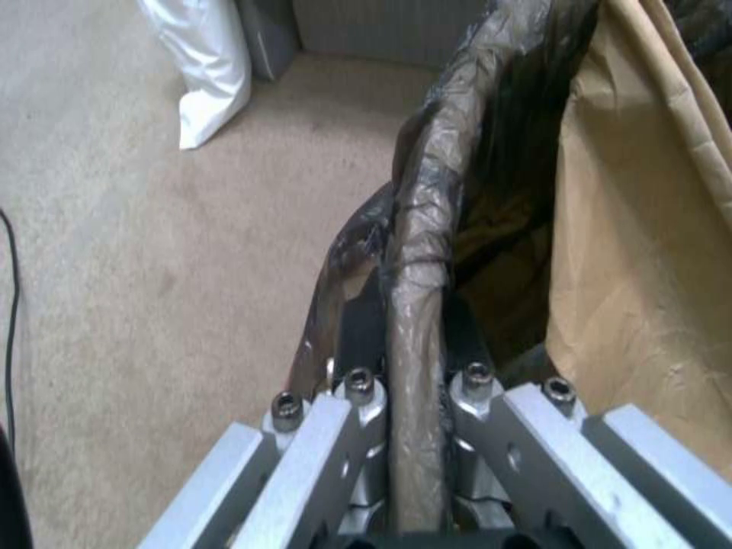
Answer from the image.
the spot at pixel 259,251 camera range ... 612 millimetres
the spot at pixel 229,248 depth ... 619 millimetres
viewer distance to the spot at pixel 91,239 ... 651 millimetres
Euclidean distance the spot at pixel 57,142 to the spot at pixel 259,251 ... 519 millimetres
the spot at pixel 43,213 depth (from camera) ... 684 millimetres
the spot at pixel 57,142 camera distance ... 763 millimetres
camera depth of the spot at pixel 149,300 ... 591 millimetres
the spot at pixel 123,203 distance to camera ... 680 millimetres
